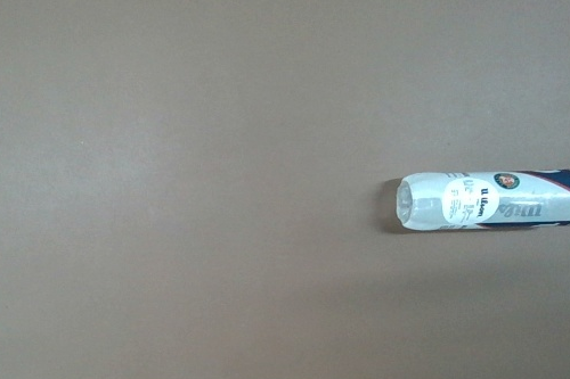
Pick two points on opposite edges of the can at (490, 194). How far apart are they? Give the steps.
True size ~ 7.1 cm
Edges: (490, 172), (492, 228)
Size in the image = sqrt((492 - 490)**2 + (228 - 172)**2) = 56 px
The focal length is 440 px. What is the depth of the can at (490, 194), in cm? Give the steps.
Depth = focal length * true size / size in the image = 440 * 7.1 / 56 = 55.8 cm
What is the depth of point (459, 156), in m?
0.61
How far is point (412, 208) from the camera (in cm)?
55.8
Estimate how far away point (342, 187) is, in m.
0.62
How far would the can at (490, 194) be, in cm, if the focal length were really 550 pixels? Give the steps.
Depth = focal length * true size / size in the image = 550 * 7.1 / 56 = 69.7 cm
